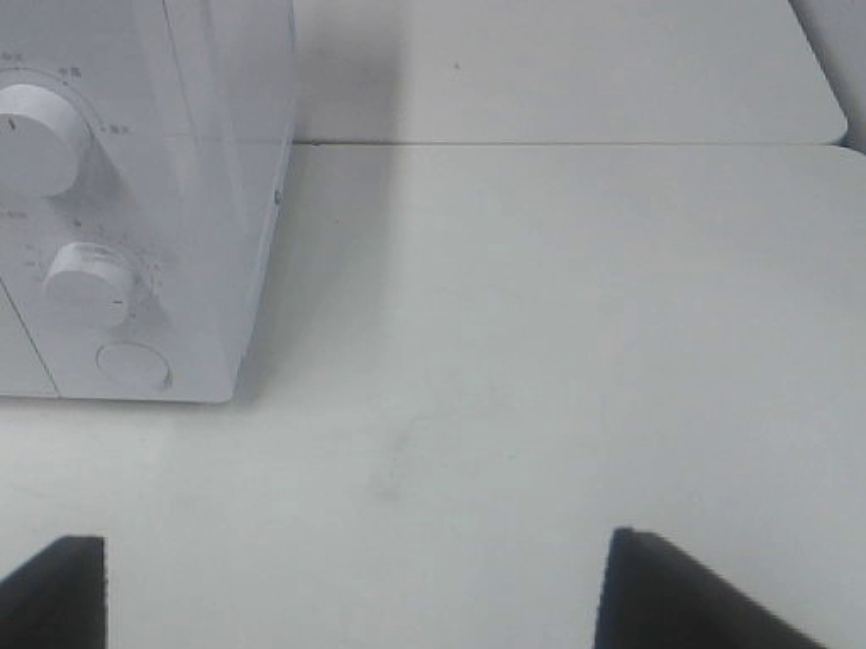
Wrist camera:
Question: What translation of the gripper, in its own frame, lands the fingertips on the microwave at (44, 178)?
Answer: Estimate: 4.3 inches left, 1.1 inches up and 8.7 inches forward.

